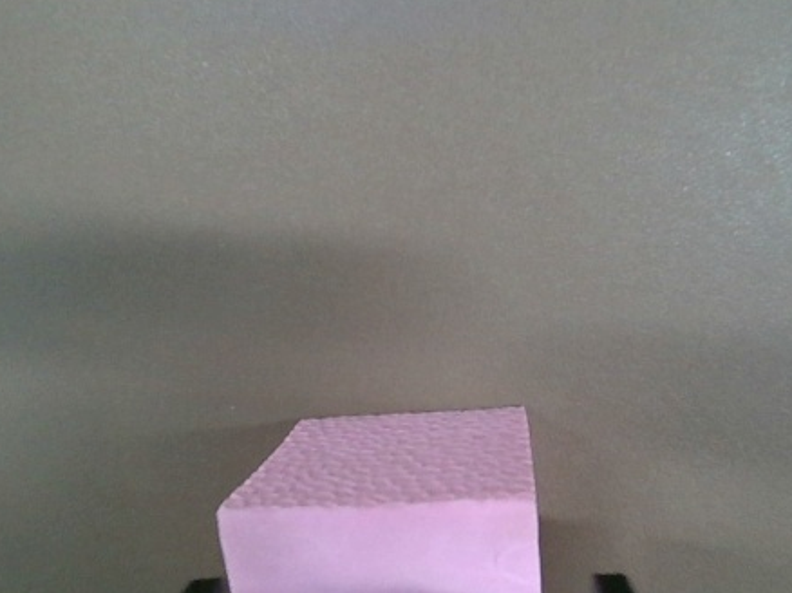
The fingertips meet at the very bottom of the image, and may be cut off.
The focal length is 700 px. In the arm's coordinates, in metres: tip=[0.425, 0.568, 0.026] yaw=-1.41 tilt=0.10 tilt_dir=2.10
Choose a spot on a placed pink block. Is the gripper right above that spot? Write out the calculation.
Placed pink block: pixel (378, 543)
Going straight down, the gripper lands at: (412, 592)
Gap right in the picture ≈ 0.000 m
Gap up in the picture ≈ 0.031 m
Picture right, in the arm's axes = (cos(yaw), sin(yaw)) = (cos(-1.41), sin(-1.41)) = (0.160, -0.987)
Picture up, in the arm's axes = (-sin(yaw), cos(yaw)) = (0.987, 0.160)
Move = gap right · picture right + gap up · picture up = 0.000 · (0.160, -0.987) + 0.031 · (0.987, 0.160) = (0.031, 0.005) m
Goal = tip + move = (0.425, 0.568) + (0.031, 0.005) = (0.456, 0.573) m
Distance to move = √(0.031² + 0.005²) = 0.031 m
Lined up (within 0.02 m)? 0.031 ≥ 0.02, so no
